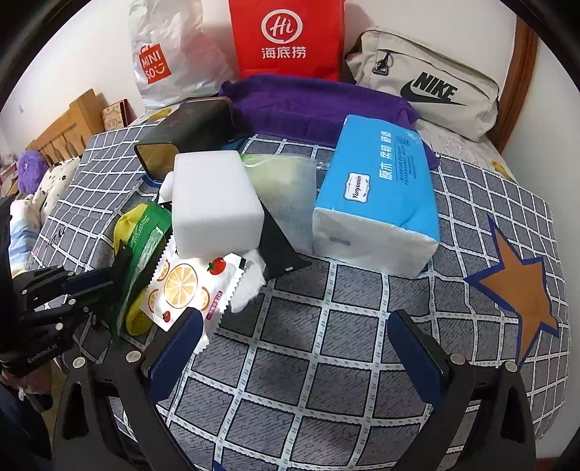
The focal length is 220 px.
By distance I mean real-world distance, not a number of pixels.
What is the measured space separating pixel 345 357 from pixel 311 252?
3.33 inches

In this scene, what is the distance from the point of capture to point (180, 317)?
0.088m

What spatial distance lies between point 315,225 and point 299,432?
0.139 meters

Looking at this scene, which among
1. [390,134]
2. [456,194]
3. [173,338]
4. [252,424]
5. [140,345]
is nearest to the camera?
[173,338]

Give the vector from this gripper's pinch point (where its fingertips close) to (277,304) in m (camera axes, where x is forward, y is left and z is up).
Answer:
(0.029, 0.014, -0.006)

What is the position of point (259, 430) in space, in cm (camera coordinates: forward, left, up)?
(10.5, 2.2, -11.8)

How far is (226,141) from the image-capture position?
27.3cm

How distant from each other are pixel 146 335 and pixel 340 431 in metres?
0.161

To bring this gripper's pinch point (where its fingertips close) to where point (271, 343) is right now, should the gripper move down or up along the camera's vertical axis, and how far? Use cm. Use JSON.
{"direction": "down", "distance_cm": 3.1}

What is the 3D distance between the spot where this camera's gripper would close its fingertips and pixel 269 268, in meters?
0.029

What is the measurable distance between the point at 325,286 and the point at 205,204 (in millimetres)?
102

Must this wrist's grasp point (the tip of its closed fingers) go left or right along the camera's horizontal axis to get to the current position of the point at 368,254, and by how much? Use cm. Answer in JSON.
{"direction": "right", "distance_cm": 5.2}

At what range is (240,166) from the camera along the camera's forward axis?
14.4 cm

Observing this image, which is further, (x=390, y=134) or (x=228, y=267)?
(x=390, y=134)

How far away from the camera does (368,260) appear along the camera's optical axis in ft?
0.530

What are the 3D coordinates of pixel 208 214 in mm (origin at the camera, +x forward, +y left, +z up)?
(116, 47, 18)

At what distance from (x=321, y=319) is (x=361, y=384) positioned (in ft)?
0.181

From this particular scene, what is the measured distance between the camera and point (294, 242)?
0.579ft

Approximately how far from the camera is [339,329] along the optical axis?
14.7 centimetres

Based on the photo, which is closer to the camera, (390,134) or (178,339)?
(178,339)

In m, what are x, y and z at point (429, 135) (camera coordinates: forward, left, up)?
(0.307, -0.238, 0.196)

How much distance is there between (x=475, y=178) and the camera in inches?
9.06

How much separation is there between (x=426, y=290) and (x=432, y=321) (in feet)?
0.092

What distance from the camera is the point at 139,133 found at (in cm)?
30.7

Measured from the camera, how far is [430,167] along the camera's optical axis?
242 millimetres

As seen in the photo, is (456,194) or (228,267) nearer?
(228,267)

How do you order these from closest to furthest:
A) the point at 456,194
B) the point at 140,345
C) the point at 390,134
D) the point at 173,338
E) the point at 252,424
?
the point at 173,338 < the point at 252,424 < the point at 140,345 < the point at 390,134 < the point at 456,194
